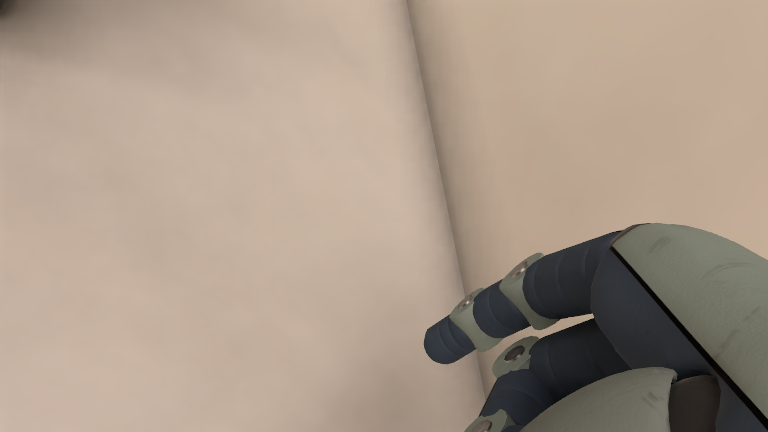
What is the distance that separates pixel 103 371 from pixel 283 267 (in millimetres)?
99

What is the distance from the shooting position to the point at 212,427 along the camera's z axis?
25.9 cm

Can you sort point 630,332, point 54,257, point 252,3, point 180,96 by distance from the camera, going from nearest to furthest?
point 630,332
point 54,257
point 180,96
point 252,3

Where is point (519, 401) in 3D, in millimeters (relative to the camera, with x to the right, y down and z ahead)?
(28, 39, 136)

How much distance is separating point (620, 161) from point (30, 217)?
0.904 ft

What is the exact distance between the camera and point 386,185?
39.5 cm

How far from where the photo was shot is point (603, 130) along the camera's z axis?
351 millimetres

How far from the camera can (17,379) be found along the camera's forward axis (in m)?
0.220

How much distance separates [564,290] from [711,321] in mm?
52

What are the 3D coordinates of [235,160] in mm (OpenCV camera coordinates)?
(-74, -28, 324)

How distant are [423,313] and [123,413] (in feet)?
0.583

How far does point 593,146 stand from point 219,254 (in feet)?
0.674

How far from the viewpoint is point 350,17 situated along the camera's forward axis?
0.444 meters

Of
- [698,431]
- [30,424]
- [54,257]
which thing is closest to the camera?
[698,431]

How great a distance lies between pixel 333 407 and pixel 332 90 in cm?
19.2

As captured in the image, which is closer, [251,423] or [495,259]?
[251,423]

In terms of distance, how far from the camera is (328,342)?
0.316 metres

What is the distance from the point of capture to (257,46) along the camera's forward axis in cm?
36.9

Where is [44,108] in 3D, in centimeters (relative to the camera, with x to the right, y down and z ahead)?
(-13.9, -4.4, 26.7)

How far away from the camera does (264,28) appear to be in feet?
1.245

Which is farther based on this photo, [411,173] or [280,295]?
[411,173]

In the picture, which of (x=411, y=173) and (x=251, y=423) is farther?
(x=411, y=173)

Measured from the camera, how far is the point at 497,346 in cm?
37.6
